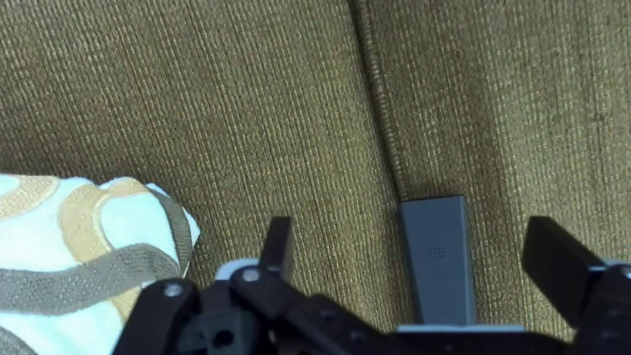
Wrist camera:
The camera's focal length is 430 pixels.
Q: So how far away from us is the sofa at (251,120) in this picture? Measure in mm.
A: approximately 301 mm
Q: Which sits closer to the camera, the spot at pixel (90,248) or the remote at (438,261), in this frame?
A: the spot at pixel (90,248)
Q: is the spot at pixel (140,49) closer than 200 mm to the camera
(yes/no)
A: no
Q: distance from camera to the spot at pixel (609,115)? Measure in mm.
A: approximately 283 mm
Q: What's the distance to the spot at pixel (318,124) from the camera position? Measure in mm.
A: approximately 299 mm
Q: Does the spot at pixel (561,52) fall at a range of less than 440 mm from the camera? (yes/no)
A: yes
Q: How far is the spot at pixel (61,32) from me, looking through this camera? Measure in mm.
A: approximately 300 mm
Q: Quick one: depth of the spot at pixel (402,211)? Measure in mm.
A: approximately 301 mm
